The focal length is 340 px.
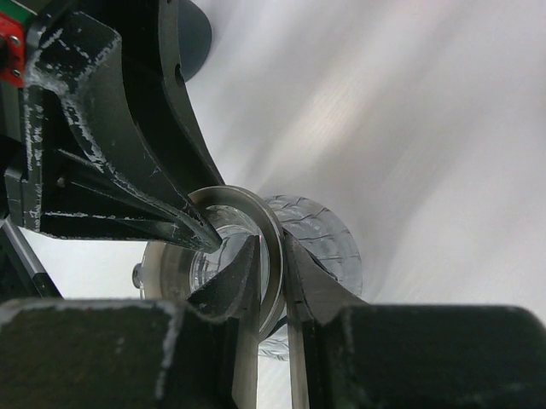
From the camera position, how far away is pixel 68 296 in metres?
0.327

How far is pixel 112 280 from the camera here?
0.306 meters

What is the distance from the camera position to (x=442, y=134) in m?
0.211

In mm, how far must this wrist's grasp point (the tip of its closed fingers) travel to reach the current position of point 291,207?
87

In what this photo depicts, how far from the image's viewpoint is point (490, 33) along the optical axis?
210mm

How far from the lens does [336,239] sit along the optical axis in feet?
0.715

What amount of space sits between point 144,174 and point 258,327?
0.067 m

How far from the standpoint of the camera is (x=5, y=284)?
361 millimetres

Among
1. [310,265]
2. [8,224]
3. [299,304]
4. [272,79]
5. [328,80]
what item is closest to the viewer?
[299,304]

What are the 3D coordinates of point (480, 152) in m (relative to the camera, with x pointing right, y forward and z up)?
(0.123, 0.200, 0.033)

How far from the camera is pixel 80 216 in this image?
0.420ft

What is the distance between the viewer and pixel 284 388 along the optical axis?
22.3cm

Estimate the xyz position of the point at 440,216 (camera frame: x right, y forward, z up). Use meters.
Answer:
(0.100, 0.203, -0.006)

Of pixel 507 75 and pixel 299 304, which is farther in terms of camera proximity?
pixel 507 75

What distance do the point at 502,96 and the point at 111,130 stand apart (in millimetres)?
217

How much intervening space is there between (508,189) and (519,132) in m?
0.035

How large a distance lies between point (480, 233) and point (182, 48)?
0.277 m

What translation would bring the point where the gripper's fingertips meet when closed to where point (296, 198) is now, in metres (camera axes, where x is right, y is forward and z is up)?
(0.015, 0.091, 0.023)

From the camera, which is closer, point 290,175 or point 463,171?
point 463,171

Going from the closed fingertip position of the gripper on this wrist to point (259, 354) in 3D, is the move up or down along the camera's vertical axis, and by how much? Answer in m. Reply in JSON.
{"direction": "down", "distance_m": 0.087}

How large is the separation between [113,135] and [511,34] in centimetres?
23.7

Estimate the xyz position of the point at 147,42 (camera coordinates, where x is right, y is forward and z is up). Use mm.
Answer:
(-45, 116, 58)

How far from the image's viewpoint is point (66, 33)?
3.02 inches

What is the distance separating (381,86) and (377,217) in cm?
9.3

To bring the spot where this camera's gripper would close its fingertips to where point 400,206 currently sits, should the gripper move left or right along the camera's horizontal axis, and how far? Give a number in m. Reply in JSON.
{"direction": "right", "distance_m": 0.081}

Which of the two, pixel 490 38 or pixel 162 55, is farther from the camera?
pixel 490 38

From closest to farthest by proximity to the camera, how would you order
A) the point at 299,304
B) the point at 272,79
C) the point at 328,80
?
the point at 299,304 → the point at 328,80 → the point at 272,79
